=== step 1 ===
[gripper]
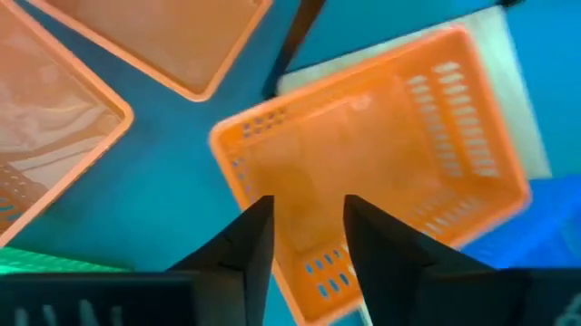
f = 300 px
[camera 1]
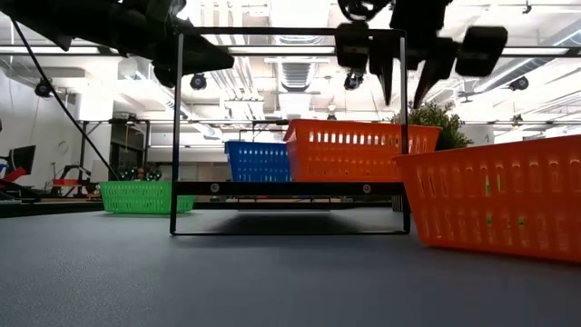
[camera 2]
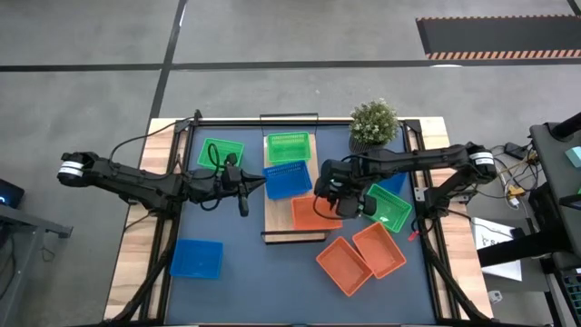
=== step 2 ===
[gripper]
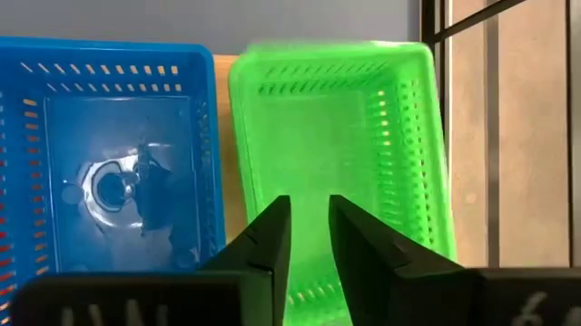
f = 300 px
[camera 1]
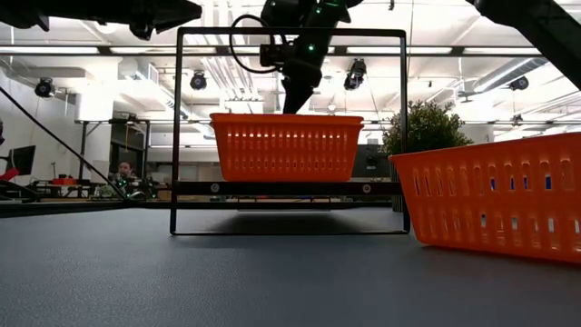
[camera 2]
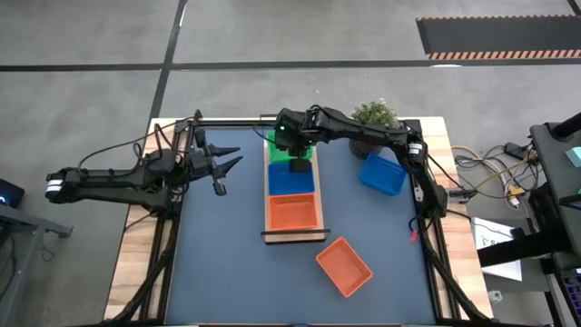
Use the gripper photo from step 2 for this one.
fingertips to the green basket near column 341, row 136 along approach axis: 13.4 cm.
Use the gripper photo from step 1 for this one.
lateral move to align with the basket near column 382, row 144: Right: 6.6 cm.
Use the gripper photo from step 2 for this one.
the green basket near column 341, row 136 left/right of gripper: Right.
